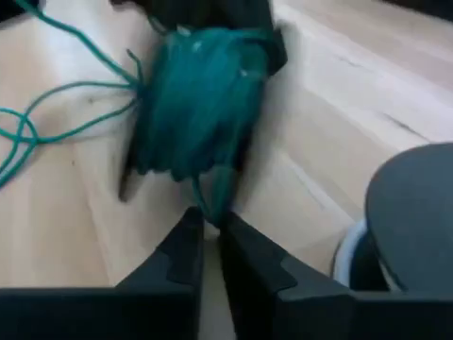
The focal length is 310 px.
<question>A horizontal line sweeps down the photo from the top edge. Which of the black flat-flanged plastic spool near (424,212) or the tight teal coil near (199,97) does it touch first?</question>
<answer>the tight teal coil</answer>
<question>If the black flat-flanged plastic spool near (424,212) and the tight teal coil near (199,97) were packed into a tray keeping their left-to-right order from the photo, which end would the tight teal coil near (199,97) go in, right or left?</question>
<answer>left</answer>
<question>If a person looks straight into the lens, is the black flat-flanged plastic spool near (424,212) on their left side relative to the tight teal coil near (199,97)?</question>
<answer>yes</answer>
